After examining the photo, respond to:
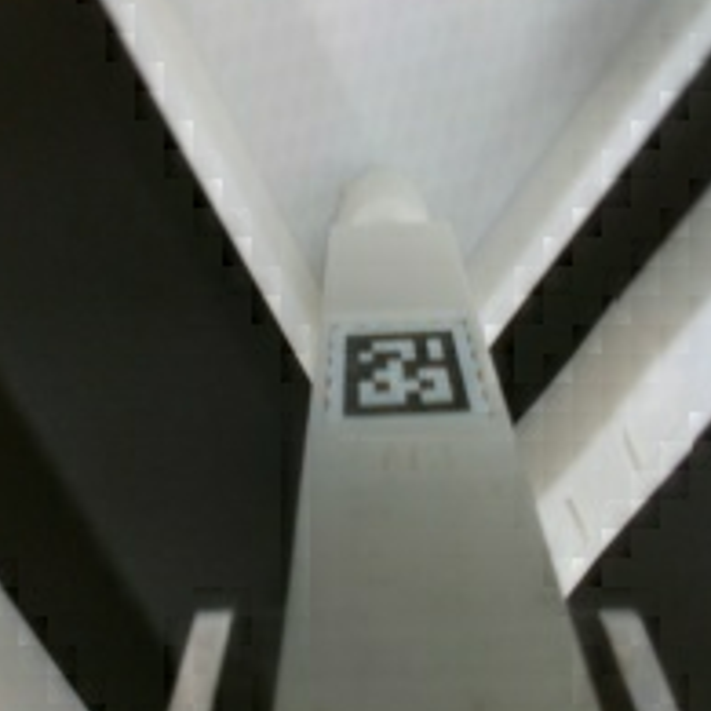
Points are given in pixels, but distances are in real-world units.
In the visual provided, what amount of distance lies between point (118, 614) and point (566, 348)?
17.0cm

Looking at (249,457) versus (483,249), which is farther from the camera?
(249,457)

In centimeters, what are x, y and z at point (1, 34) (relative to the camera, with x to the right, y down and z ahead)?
(-10.4, -5.3, 17.3)

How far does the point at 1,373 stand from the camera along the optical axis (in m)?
0.20

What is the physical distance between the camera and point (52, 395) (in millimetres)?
197

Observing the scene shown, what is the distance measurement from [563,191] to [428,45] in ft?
0.15

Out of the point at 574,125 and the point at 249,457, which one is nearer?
the point at 574,125

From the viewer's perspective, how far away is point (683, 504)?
211mm

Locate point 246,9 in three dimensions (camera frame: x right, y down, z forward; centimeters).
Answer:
(-3.2, -5.8, 17.2)

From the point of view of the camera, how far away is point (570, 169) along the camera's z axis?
167 mm

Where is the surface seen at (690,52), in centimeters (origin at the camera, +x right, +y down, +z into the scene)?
(9.6, -4.9, 16.2)

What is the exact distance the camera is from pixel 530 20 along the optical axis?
0.17 m

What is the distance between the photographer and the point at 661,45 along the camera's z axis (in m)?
0.17

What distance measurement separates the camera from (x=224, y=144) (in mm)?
165

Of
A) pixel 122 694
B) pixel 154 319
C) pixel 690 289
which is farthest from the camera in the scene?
pixel 122 694

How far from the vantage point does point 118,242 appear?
0.613 ft

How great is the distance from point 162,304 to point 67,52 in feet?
0.16

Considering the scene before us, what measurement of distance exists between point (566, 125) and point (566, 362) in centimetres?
4.6

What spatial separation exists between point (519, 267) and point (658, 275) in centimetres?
5.6

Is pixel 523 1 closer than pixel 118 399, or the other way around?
pixel 523 1

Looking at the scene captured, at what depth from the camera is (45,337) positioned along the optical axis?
193mm

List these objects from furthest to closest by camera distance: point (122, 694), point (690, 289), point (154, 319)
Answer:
point (122, 694)
point (154, 319)
point (690, 289)

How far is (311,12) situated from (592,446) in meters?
0.11
